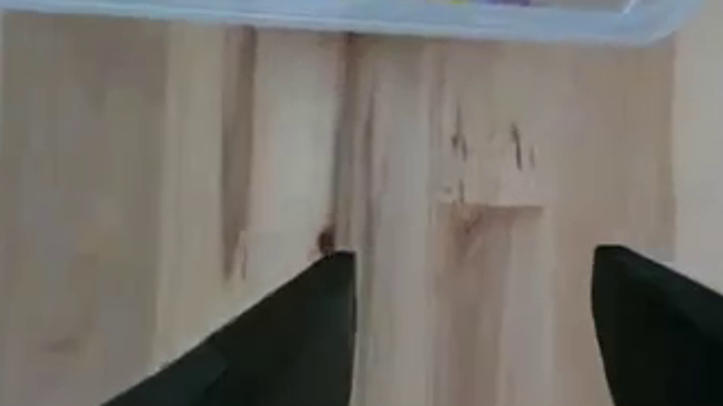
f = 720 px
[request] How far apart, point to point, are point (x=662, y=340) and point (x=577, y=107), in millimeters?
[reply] about 181 mm
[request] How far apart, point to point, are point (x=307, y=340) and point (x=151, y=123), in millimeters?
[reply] about 153 mm
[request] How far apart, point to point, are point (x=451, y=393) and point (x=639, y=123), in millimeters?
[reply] about 118 mm
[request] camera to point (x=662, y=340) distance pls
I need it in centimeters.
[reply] about 8.3 cm
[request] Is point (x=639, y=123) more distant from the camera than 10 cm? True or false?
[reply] true
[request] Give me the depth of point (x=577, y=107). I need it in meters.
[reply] about 0.251 m
